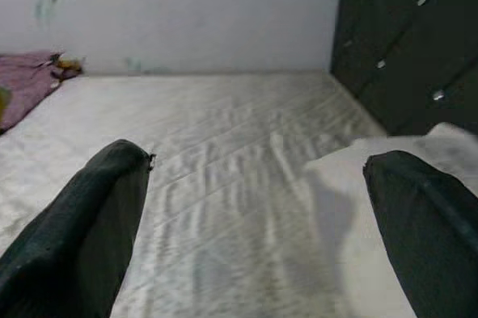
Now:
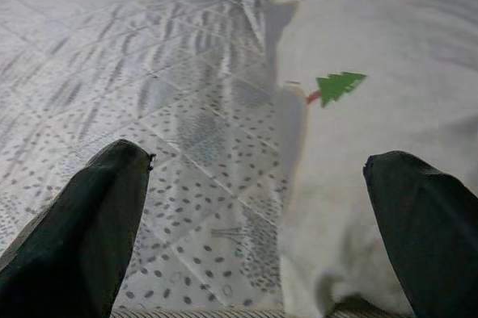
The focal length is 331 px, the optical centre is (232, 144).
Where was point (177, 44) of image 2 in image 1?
[219, 202]
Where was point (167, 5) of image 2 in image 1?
[200, 145]
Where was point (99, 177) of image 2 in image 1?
on the gripper
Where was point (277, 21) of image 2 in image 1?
[330, 210]
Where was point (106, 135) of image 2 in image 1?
out of view
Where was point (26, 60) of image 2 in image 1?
hidden
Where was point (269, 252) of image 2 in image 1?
out of view
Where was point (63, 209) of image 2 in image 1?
on the gripper
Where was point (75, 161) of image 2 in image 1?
out of view
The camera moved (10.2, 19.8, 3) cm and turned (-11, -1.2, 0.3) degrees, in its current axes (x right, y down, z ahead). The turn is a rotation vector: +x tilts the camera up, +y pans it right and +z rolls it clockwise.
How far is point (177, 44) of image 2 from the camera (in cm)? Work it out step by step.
Same point in image 1: (219, 202)
Lens distortion: small
Corrected for the turn = (219, 202) rotated by (11, 1.2, -0.3) degrees = (226, 138)
Shift in y = 138 − 44 = 94 px
Pixels from centre = 138 − 144 = -6 px
Depth = (focal length × move down − pixels from centre × move ahead) ÷ shift = (331 × 19.8 − (-6) × 3) ÷ 94 = (6553.8 − (-18)) ÷ 94 = 6571.8 ÷ 94 = 69.9 cm
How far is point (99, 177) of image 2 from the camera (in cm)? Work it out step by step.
Same point in image 1: it moves with the camera, so can't triangulate
Depth ≈ 7.2 cm
